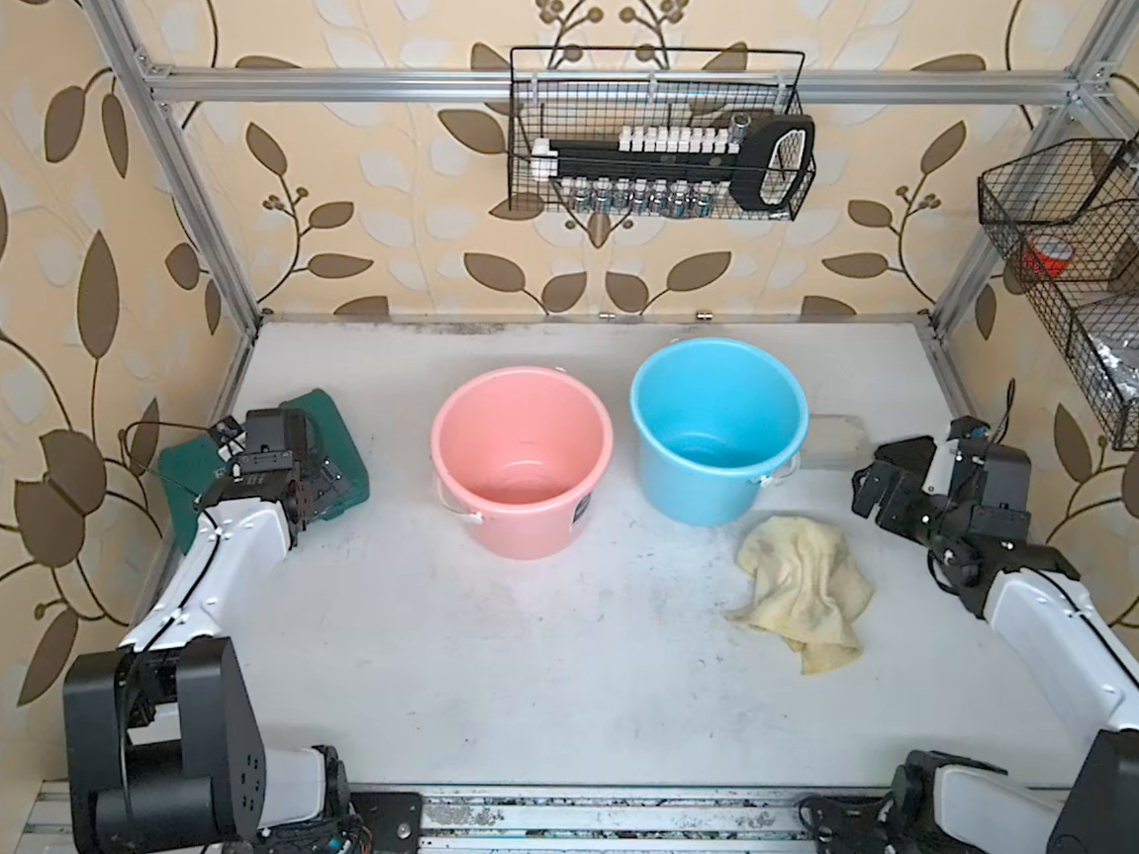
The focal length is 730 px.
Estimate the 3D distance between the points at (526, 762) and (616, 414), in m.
0.40
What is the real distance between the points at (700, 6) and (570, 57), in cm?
16.6
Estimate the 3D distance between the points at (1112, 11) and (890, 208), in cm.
33.0
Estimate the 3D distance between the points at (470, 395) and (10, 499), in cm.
48.8
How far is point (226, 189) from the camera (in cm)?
107.6
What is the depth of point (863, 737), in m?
0.83
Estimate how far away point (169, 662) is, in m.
0.45
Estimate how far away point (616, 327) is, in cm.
122.4
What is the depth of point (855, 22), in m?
0.89
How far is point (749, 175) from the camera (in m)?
0.86
